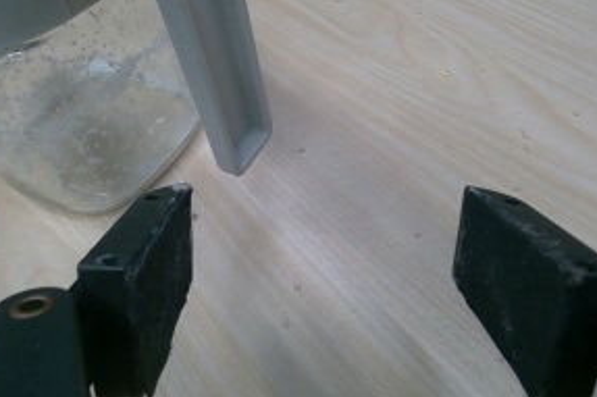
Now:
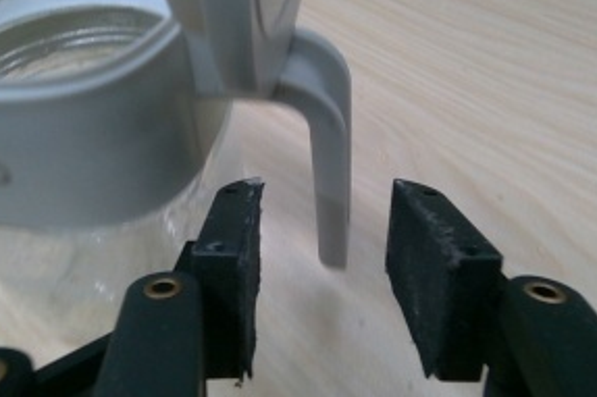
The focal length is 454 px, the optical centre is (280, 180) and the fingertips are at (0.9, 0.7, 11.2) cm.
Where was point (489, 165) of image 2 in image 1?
[564, 80]
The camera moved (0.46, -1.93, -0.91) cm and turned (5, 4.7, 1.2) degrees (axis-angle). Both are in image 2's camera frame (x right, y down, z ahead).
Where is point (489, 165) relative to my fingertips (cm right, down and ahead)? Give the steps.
Match in image 1: (564, 80)
Lens distortion: small
Corrected for the turn = (564, 80) rotated by (-5, -4.7, -1.2) degrees = (509, 119)
Disparity in y = 119 - 165 = -46 px
Pixels from centre = 119 - 180 = -61 px
Depth = (focal length * move down - pixels from centre * move ahead) / disparity = (454 * (-1.93) - (-61) * (-0.91)) / (-46) = (-876.22 - 55.51) / (-46) = -931.73 / (-46) = 20.3 cm
Right of the camera = (x - centre x) * depth / focal length = (489 - 280) * 20.3 / 454 = 9.3 cm
Down from the camera = (y - centre y) * depth / focal length = (165 - 180) * 20.3 / 454 = -0.7 cm
From the fingertips = (right, down, depth) - fingertips = (9.3, -0.7, 20.3) - (0.9, 0.7, 11.2) = (8.4, -1.4, 9.1) cm
Between the fingers? no
